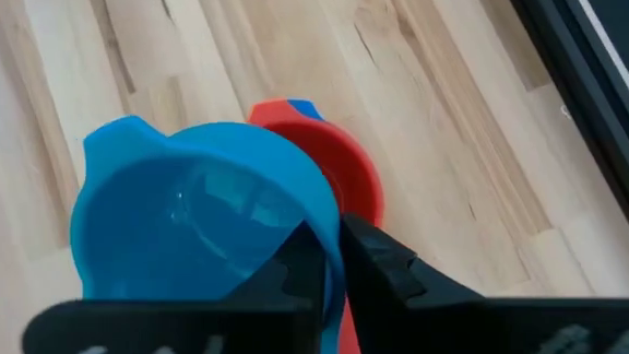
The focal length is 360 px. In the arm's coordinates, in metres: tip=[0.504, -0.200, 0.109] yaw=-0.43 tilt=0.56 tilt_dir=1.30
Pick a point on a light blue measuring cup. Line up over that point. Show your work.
Light blue measuring cup: at (201, 222)
Where the gripper would land: (336, 228)
Error right in the picture ≈ -0.046 m
Error up in the picture ≈ 0.001 m
Picture right, in the arm's axes = (cos(yaw), sin(yaw)) = (cos(-0.43), sin(-0.43)) = (0.909, -0.417)
Picture up, in the arm's axes = (-sin(yaw), cos(yaw)) = (0.417, 0.909)
Move = error right × picture right + error up × picture up = -0.046 × (0.909, -0.417) + 0.001 × (0.417, 0.909) = (-0.041, 0.020) m
Target = tip + move = (0.504, -0.200) + (-0.041, 0.020) = (0.463, -0.180) m
Length of the move = √((-0.041)² + 0.020²) = 0.046 m
Lined up to begin with (within 0.02 m)? 0.046 ≥ 0.02, so no
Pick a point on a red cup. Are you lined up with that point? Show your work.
Red cup: at (336, 162)
Where the gripper would land: (336, 228)
Error right in the picture ≈ 0.001 m
Error up in the picture ≈ 0.029 m
Picture right, in the arm's axes = (cos(yaw), sin(yaw)) = (cos(-0.43), sin(-0.43)) = (0.909, -0.417)
Picture up, in the arm's axes = (-sin(yaw), cos(yaw)) = (0.417, 0.909)
Move = error right × picture right + error up × picture up = 0.001 × (0.909, -0.417) + 0.029 × (0.417, 0.909) = (0.013, 0.026) m
Target = tip + move = (0.504, -0.200) + (0.013, 0.026) = (0.517, -0.174) m
Length of the move = √(0.013² + 0.026²) = 0.029 m
Lined up (within 0.02 m)? 0.029 ≥ 0.02, so no
